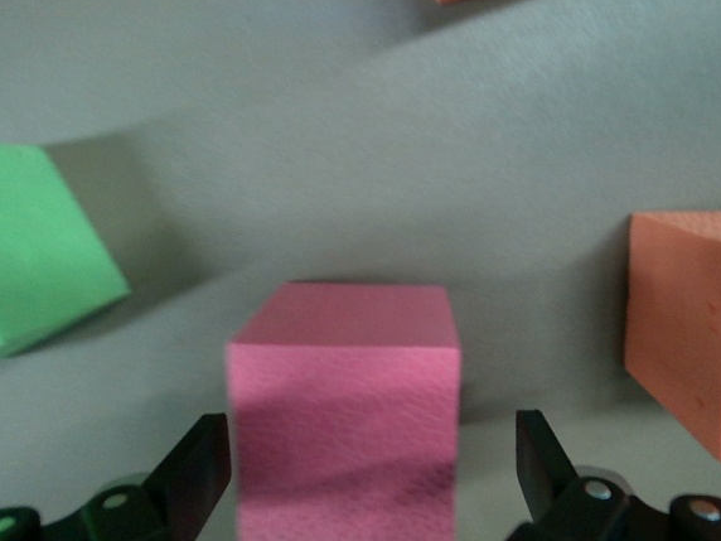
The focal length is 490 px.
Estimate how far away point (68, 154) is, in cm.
17.2
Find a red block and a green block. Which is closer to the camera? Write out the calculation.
Red block: pixel (343, 373), depth ≈ 12.0 cm
Green block: pixel (59, 275), depth ≈ 15.6 cm
Comparison: 12.0 < 15.6
Closer: red block
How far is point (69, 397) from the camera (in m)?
0.188
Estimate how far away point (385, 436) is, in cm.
12.3
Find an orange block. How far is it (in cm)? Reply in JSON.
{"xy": [715, 342], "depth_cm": 13.2}
